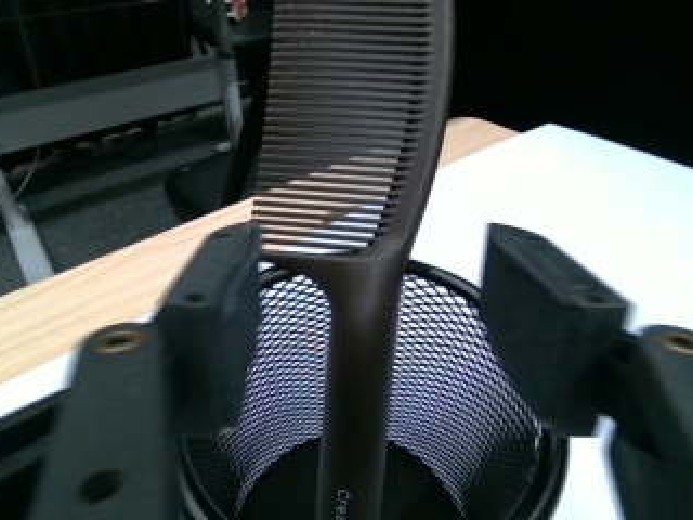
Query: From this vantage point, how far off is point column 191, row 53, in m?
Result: 1.806 m.
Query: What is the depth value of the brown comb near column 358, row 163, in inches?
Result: 4.0 in.
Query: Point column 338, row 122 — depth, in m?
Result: 0.100 m.
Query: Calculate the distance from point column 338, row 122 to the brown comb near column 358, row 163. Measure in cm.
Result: 1.0 cm.
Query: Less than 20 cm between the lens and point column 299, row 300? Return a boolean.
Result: True
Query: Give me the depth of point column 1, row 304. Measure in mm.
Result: 292 mm.
